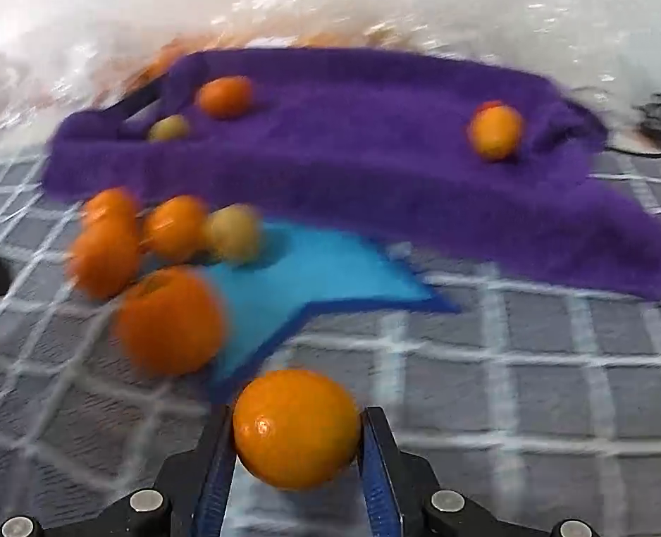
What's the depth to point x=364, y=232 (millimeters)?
212

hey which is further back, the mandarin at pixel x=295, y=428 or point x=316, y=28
point x=316, y=28

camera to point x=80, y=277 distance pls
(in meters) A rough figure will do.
0.18

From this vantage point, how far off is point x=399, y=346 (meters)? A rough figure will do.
0.17

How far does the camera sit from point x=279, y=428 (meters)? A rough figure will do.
0.10

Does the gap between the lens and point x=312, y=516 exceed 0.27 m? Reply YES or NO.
NO.

